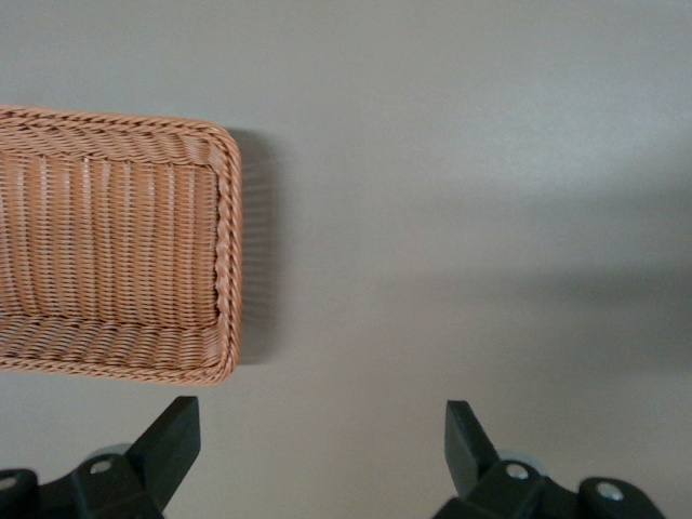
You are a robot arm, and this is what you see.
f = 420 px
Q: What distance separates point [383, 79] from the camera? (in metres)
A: 0.407 metres
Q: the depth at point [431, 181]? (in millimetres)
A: 425 millimetres
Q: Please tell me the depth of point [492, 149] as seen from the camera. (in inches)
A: 16.5 inches
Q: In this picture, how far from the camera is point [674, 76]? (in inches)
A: 16.0 inches
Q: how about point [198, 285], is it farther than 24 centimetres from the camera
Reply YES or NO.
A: YES
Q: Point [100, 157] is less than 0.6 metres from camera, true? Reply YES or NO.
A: YES
